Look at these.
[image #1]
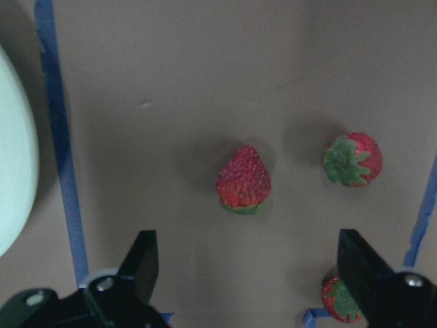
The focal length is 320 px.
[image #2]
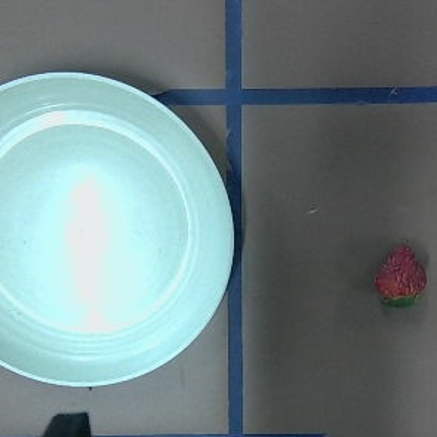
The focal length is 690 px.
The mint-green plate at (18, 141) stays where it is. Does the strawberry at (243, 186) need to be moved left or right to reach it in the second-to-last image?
left
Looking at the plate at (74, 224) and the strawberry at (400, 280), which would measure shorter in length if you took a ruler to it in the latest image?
strawberry
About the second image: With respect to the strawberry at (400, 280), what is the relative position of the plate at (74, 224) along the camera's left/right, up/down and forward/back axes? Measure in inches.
left: 8.2; up: 1.4; forward: 0.4
